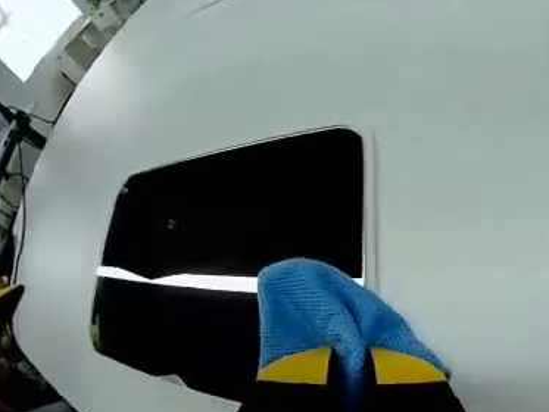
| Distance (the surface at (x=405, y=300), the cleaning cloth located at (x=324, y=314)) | 4.4 centimetres |
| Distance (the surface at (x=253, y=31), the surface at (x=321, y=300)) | 29.2 centimetres |
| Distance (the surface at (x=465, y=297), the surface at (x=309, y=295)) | 7.0 centimetres |
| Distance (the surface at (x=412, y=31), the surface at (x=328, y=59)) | 7.2 centimetres |
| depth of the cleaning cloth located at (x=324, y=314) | 10.6 centimetres |
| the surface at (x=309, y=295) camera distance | 11.2 centimetres |
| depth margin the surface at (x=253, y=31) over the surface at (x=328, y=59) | 7.7 centimetres |
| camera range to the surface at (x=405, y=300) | 12.4 centimetres |
